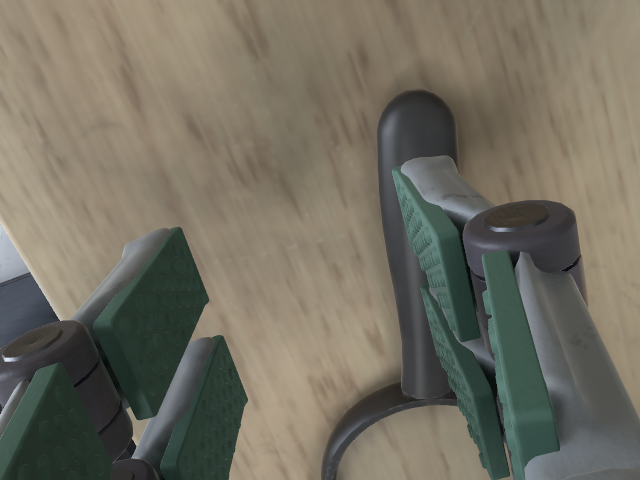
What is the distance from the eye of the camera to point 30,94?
0.607ft

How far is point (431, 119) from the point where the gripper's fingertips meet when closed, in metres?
0.08

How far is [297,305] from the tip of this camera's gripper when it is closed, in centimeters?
8.3

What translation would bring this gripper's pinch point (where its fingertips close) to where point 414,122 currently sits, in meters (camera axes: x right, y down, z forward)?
(0.029, -0.053, 0.042)

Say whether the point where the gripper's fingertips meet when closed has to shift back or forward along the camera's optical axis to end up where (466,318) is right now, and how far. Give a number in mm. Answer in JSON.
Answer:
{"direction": "back", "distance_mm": 33}

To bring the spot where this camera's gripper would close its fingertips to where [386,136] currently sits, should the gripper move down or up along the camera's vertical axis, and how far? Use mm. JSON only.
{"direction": "up", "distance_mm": 49}

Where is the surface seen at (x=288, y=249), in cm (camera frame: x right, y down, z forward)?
(-1.1, 0.3, 20.3)

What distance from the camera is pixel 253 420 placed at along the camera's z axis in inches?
8.99

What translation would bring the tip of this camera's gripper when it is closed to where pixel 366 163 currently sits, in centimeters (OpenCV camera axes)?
(1.7, -4.4, 6.4)

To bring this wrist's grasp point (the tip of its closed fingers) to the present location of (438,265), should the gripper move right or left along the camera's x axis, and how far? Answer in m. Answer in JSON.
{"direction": "right", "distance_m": 0.021}

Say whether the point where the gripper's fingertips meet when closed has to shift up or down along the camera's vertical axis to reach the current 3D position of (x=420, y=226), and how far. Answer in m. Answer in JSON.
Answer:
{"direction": "up", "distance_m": 0.021}

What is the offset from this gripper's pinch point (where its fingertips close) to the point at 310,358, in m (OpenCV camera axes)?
(-0.002, 0.026, 0.091)

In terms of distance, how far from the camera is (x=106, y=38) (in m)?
0.18

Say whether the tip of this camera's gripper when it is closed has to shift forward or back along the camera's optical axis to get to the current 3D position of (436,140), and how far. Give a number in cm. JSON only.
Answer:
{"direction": "forward", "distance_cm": 4.4}

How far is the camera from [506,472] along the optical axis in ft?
0.35

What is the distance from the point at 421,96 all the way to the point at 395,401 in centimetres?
10.7

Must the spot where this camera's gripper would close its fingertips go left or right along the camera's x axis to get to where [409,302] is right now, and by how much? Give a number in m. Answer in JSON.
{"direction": "right", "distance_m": 0.031}

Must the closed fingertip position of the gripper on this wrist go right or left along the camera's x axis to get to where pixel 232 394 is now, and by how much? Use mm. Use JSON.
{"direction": "left", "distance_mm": 20}
